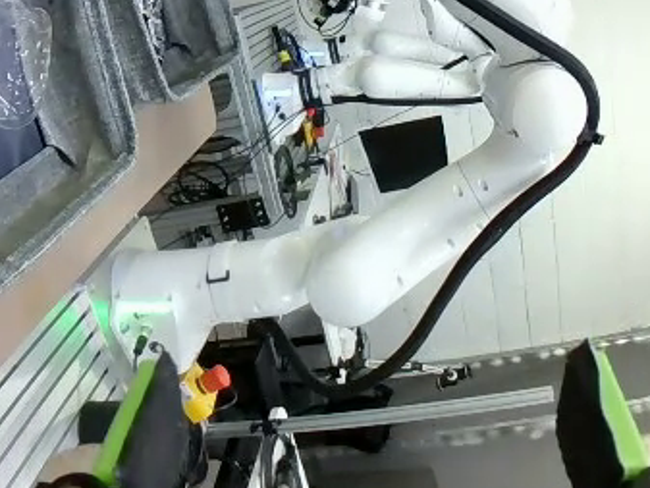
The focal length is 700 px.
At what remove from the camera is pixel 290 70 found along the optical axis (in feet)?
6.872

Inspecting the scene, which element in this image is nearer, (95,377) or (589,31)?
(95,377)

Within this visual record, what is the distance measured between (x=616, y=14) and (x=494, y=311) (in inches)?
67.88

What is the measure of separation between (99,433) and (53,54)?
1.577ft

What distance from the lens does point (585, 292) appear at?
373.1 centimetres

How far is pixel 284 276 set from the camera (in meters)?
0.915

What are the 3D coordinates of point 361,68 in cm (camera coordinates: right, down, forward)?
(10.1, -48.3, 189.1)

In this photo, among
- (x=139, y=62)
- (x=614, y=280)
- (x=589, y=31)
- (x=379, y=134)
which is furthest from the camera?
(x=614, y=280)

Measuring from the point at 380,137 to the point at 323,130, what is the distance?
0.529m

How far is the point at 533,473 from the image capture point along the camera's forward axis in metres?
3.063

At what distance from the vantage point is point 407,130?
2.795 m

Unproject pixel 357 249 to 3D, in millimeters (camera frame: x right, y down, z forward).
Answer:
(40, 7, 858)

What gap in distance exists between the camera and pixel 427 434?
3.418 m

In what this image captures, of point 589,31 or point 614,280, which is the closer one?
point 589,31

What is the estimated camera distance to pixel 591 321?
380.8cm

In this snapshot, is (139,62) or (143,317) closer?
(139,62)

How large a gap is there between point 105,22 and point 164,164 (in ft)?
0.998

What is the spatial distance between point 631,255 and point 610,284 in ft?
0.673

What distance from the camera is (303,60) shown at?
7.118ft

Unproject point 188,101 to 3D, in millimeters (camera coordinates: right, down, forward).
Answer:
(-195, -200, 966)

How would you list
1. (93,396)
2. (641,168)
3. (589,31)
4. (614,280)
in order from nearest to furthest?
(93,396)
(589,31)
(641,168)
(614,280)

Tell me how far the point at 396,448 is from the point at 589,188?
1.661 meters

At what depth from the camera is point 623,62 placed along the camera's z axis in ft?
10.485
